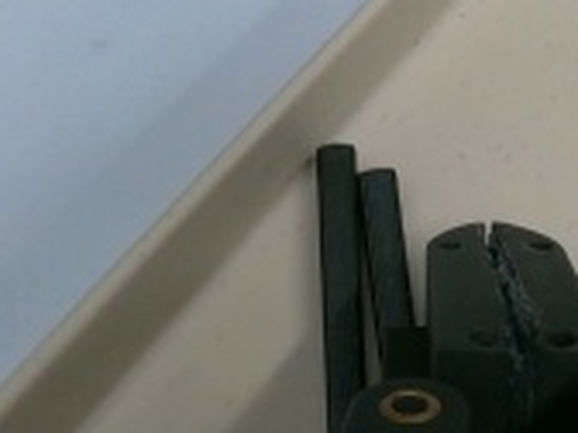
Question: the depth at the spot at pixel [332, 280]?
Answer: around 116 millimetres

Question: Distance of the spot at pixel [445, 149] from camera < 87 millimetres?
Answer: no

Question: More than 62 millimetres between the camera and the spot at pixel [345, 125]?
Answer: yes

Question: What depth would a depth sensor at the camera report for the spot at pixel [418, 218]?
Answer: around 122 millimetres

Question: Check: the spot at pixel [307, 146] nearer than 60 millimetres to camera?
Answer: no

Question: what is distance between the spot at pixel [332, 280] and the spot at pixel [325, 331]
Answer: around 8 millimetres

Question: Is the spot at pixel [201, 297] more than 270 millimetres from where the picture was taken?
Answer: no

